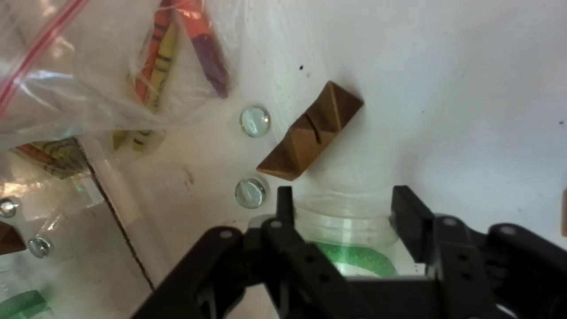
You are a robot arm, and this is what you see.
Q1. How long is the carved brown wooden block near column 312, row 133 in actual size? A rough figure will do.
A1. 2in

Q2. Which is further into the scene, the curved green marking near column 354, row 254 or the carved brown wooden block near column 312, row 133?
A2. the curved green marking

